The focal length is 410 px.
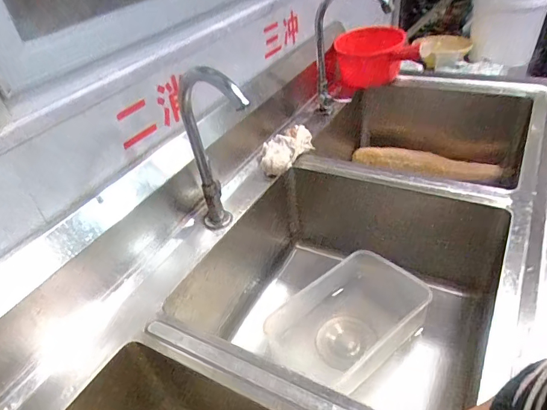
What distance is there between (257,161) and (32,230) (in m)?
0.45

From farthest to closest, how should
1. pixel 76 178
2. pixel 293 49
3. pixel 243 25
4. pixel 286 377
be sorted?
pixel 293 49, pixel 243 25, pixel 76 178, pixel 286 377

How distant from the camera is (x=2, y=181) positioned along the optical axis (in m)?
0.48

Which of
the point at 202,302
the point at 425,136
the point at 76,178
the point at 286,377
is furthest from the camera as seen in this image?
the point at 425,136

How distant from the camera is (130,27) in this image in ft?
1.84

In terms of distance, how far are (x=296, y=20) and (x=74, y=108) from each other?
0.59m

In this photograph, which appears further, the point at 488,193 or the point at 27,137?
the point at 488,193

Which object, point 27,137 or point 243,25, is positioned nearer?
point 27,137

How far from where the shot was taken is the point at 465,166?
3.448 ft

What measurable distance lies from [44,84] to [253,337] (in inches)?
25.72

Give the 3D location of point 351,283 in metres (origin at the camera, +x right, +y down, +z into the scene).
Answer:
(0.144, 0.145, 0.752)

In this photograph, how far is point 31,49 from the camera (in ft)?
1.58

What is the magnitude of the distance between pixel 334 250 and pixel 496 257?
32.1 cm

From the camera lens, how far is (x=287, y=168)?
0.80 metres

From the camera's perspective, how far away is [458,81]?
104.4cm

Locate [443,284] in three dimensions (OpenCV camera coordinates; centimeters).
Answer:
(32.3, 15.2, 77.5)

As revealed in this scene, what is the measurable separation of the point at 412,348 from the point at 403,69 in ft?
3.15

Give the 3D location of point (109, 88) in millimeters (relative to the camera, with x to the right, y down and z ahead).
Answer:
(-236, -167, 586)

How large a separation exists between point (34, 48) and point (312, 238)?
628 mm

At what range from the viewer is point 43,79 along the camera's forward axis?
50.2cm

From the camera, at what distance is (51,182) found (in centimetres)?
53.7

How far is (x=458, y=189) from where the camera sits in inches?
27.09

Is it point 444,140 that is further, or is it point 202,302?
point 444,140
